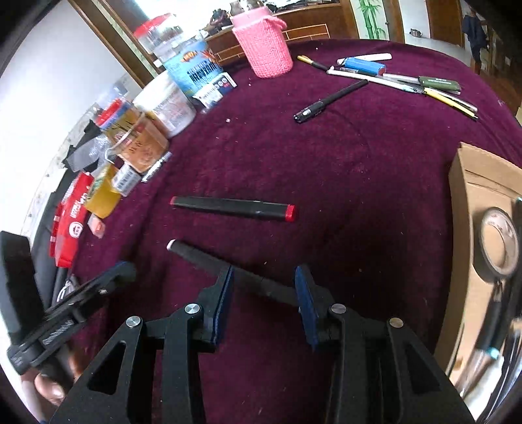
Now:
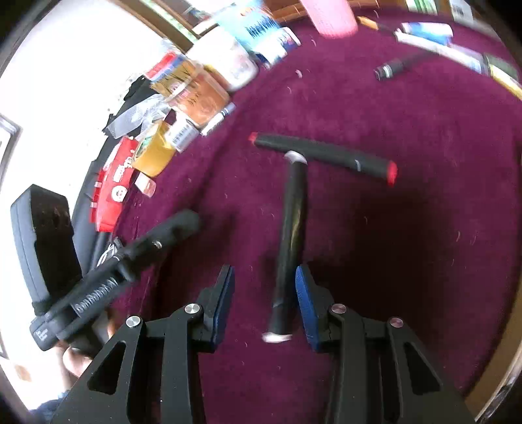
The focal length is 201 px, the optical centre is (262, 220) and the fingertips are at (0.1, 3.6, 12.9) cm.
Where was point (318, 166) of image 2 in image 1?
[227, 216]
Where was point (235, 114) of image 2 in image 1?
[170, 163]
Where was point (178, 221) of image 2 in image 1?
[118, 271]
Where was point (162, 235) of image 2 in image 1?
[106, 284]
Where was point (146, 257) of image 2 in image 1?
[94, 302]
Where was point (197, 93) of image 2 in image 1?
[138, 142]
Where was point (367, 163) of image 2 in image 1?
[266, 210]
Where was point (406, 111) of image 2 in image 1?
[317, 152]
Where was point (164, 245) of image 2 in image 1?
[108, 293]
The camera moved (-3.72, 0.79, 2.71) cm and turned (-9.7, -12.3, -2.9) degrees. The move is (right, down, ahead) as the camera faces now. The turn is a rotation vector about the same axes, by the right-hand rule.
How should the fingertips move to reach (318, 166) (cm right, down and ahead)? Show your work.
Same point in image 1: (227, 216)
Lens distortion: small
Without the rotation = (227, 216) rotated by (9.7, 12.3, 2.9) degrees = (271, 181)
Shift in x = 271 - 318 = -47 px
Pixels from centre = 271 - 262 = 9 px
Depth = (focal length * move right - pixels from centre * move ahead) / shift = (201 * (-3.72) - 9 * 2.71) / (-47) = (-747.72 - 24.39) / (-47) = -772.11 / (-47) = 16.4 cm
Right of the camera ≈ 4.8 cm
Down from the camera ≈ -4.7 cm
Offset = (right, down, depth) - fingertips = (4.8, -4.7, 16.4) - (0.1, 3.6, 12.9) = (4.7, -8.3, 3.5) cm
Would closing now pinch that exact spot? no
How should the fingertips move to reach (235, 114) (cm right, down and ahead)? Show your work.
Same point in image 1: (170, 163)
Lens distortion: too large to triangulate
Depth ≈ 26.1 cm
Right of the camera ≈ -3.9 cm
Down from the camera ≈ -15.3 cm
Offset = (right, down, depth) - fingertips = (-3.9, -15.3, 26.1) - (0.1, 3.6, 12.9) = (-4.0, -18.9, 13.2) cm
Would closing now pinch that exact spot? no
